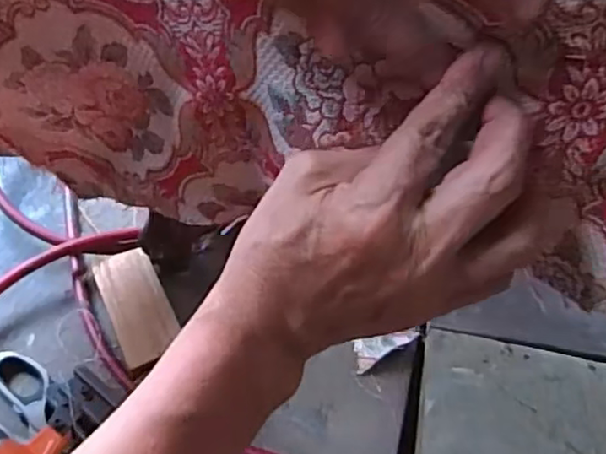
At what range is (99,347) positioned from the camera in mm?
560

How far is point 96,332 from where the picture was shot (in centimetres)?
56.9

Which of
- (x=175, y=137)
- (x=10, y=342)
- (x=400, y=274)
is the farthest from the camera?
(x=10, y=342)

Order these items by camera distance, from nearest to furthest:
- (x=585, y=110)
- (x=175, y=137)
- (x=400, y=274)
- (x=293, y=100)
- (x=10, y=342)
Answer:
1. (x=400, y=274)
2. (x=585, y=110)
3. (x=293, y=100)
4. (x=175, y=137)
5. (x=10, y=342)

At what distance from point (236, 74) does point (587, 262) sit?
19.7cm

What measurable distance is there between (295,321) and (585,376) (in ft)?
1.293

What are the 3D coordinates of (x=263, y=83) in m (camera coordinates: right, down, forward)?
(-0.021, -0.073, 0.336)

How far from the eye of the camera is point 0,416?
510 millimetres

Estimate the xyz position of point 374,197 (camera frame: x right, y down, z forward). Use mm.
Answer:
(27, -11, 251)

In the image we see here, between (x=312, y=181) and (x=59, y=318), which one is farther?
(x=59, y=318)

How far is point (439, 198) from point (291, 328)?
0.269ft

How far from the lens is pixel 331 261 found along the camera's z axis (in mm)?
257

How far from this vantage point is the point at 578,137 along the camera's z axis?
0.290 m

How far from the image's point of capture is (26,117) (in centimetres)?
41.3

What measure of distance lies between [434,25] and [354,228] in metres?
0.093

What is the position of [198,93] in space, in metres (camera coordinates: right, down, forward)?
(-0.059, -0.074, 0.360)

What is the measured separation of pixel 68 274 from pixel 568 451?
0.472m

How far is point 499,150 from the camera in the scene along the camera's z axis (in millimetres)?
259

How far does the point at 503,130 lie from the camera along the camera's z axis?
0.873ft

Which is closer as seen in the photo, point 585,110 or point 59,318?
point 585,110

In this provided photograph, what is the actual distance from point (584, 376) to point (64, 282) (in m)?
0.485

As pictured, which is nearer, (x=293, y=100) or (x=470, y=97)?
(x=470, y=97)

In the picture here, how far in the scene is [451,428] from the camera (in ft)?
1.726
